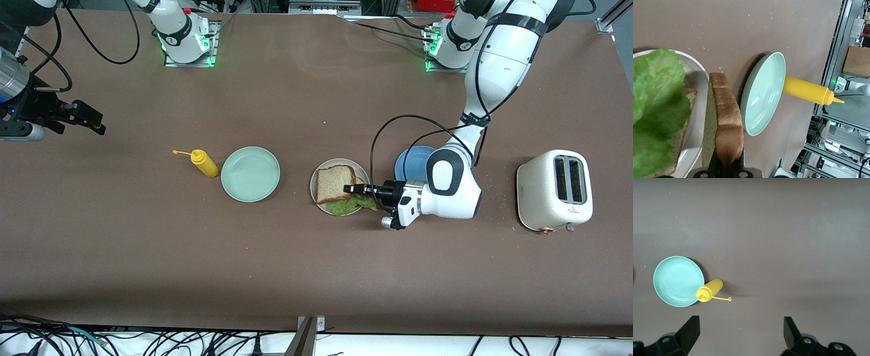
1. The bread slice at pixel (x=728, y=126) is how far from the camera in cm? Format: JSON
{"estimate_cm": 15.4}
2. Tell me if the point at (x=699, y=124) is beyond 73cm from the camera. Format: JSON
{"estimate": false}
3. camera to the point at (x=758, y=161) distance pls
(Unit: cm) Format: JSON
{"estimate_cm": 69.4}
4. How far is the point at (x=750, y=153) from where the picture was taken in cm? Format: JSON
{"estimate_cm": 60.1}
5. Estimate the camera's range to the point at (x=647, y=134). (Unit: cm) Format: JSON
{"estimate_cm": 19.6}
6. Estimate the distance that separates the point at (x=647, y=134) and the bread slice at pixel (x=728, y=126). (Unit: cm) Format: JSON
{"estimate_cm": 9.2}
